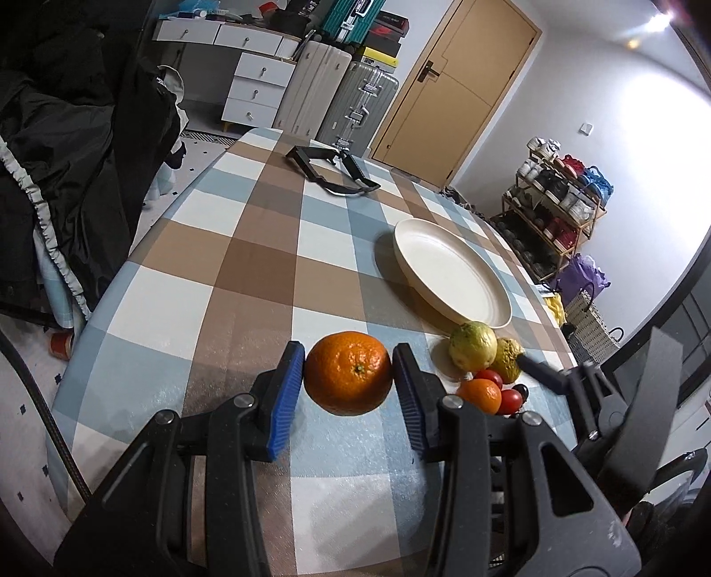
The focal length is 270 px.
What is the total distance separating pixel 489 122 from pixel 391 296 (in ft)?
8.836

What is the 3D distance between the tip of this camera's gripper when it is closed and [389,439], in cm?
8.9

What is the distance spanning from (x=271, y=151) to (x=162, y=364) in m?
0.390

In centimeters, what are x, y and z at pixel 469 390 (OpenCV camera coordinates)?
(9.5, 8.9, 18.8)

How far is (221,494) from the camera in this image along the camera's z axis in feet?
0.132

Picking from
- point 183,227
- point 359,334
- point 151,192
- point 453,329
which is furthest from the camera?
point 151,192

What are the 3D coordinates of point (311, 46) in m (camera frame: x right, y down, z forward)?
(-0.212, -1.336, 1.141)

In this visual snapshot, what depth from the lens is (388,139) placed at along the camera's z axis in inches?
85.03

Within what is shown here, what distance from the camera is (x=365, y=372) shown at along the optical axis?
11.3cm

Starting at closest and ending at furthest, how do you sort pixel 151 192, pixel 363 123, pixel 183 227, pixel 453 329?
pixel 183 227
pixel 453 329
pixel 151 192
pixel 363 123

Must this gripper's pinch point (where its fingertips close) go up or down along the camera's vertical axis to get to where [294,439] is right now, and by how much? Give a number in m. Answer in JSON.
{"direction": "down", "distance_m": 0.062}

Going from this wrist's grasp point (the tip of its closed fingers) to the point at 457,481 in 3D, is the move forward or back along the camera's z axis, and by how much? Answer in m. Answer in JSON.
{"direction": "back", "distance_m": 0.083}

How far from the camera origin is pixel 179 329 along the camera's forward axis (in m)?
0.155

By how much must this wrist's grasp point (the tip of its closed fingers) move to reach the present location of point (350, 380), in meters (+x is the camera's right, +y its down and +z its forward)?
(0.001, 0.009, -0.020)

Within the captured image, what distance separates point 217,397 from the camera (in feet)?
0.453

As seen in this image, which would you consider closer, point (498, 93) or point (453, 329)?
point (453, 329)

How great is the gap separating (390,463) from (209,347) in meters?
0.143

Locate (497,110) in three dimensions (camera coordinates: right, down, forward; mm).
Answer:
(1426, -1610, 1976)

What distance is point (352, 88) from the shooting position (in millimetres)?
1372

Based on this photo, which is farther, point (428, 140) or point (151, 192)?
point (428, 140)

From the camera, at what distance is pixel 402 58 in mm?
1607

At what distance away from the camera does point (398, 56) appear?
1.593m

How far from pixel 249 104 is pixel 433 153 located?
1.700m

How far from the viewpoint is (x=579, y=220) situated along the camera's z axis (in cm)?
113.4

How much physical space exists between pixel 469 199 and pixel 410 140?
0.790 m

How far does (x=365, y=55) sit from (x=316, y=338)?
6.032 ft

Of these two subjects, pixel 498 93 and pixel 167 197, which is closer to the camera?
pixel 167 197
